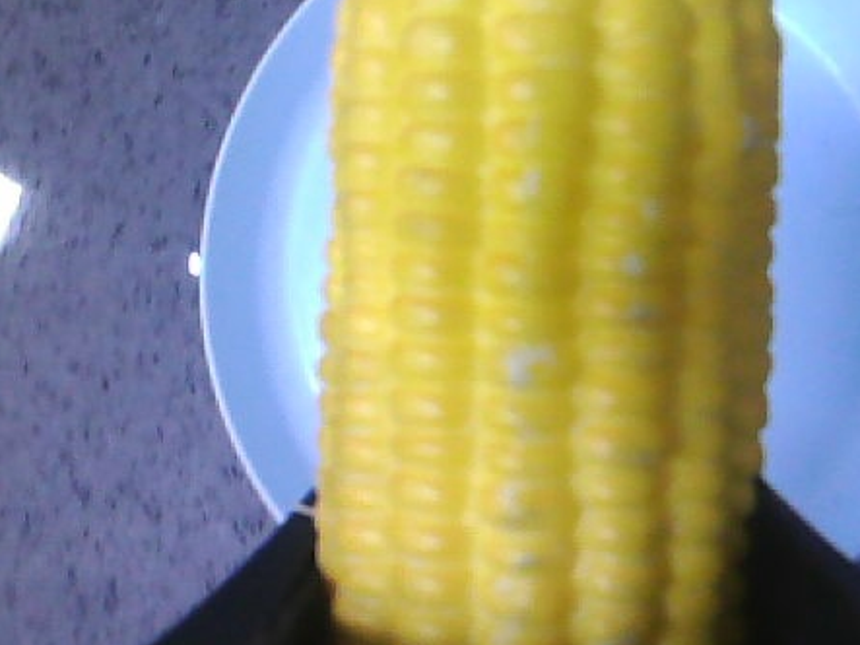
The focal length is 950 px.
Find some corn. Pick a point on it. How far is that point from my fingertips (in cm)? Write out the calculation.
Where the fingertips would meet: at (544, 543), depth ≈ 11.7 cm
Corn: at (558, 59), depth ≈ 8.0 cm
Forward = object depth − fingertip depth = 8.0 − 11.7 = -3.7 cm
Right of the fingertips ≈ 0.0 cm
Down from the fingertips ≈ -5.1 cm
Straight-line distance = √(forward² + right² + down²) = √((-3.7)² + 0.0² + (-5.1)²) = 6.3 cm
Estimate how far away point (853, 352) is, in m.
0.22
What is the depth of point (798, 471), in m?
0.22
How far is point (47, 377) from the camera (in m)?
0.27
